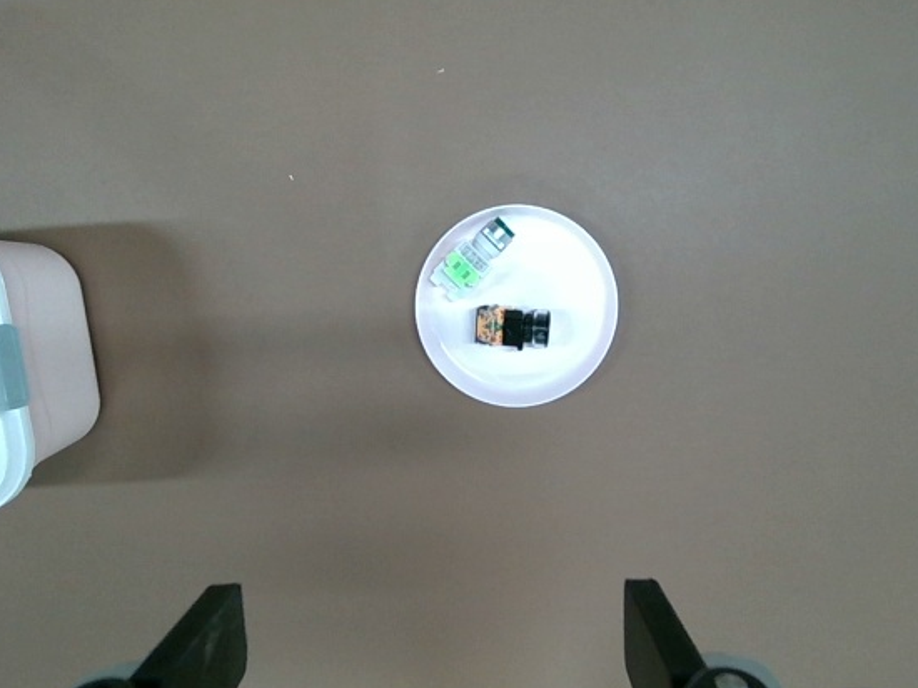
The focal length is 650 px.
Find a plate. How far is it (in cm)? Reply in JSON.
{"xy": [556, 271], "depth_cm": 59.4}
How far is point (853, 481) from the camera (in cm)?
61.3
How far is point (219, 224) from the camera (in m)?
0.612
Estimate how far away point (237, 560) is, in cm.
66.8
